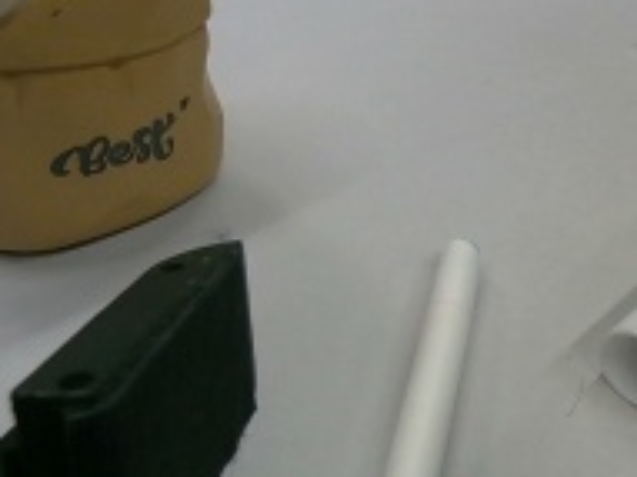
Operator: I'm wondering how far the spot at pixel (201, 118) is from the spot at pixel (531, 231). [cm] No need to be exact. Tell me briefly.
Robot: ~11 cm
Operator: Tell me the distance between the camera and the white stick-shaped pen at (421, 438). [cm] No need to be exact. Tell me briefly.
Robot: The depth is 17 cm.
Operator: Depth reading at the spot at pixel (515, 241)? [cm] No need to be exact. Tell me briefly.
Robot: 23 cm, roughly.
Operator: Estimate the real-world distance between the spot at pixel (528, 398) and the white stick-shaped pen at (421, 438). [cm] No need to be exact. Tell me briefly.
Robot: roughly 4 cm
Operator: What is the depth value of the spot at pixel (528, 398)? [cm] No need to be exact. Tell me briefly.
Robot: Its depth is about 19 cm.
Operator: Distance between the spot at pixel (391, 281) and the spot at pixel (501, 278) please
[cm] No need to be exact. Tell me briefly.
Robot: ~3 cm
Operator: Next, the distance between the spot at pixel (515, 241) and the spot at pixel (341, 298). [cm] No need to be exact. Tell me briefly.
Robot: About 6 cm.
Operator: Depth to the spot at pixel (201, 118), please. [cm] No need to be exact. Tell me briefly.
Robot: 23 cm, roughly.
